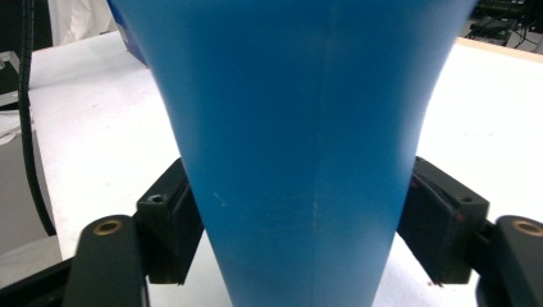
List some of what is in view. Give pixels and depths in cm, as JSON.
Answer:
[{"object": "bottle", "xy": [295, 128], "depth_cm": 4.3}]

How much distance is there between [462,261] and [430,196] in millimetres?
17

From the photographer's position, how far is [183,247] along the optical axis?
0.074m

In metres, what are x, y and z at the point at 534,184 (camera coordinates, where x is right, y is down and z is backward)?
(0.187, 0.023, -0.196)

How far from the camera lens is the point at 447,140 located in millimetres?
238

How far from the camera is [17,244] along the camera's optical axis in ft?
3.130

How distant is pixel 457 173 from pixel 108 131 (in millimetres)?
317

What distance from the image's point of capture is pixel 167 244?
0.069 metres

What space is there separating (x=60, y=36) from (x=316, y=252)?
5.975 feet

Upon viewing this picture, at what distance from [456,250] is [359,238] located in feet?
0.093

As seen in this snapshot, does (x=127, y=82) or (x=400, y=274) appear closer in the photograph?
(x=400, y=274)

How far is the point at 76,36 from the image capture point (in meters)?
1.402

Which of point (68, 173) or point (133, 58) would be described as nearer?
point (68, 173)

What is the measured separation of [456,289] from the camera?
0.144 meters

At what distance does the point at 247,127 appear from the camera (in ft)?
0.144

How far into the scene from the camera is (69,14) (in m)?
1.362

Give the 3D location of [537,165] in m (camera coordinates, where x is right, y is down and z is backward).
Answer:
(0.201, 0.010, -0.209)

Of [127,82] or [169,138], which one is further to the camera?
[127,82]
